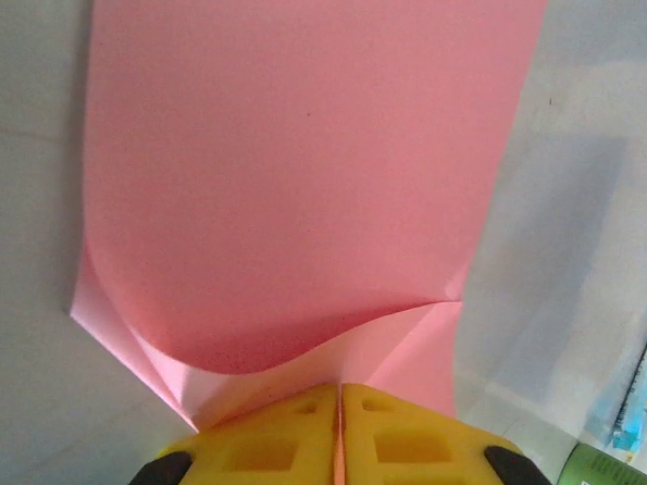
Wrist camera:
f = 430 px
Between the paper at x=307, y=182 and pixel x=199, y=235, the distance is two centimetres.
Measured point to point, pixel x=445, y=157 and pixel x=3, y=422 are nine centimetres apart.
Along the camera's viewing axis, pixel x=534, y=240 is fifteen centimetres out.
In camera coordinates, the paper at x=307, y=182 has a depth of seven centimetres.
Comparing pixel x=199, y=235 and pixel x=521, y=345, the smaller distance from the camera belongs to pixel x=199, y=235.
Pixel x=3, y=422 has a depth from the camera of five centimetres.
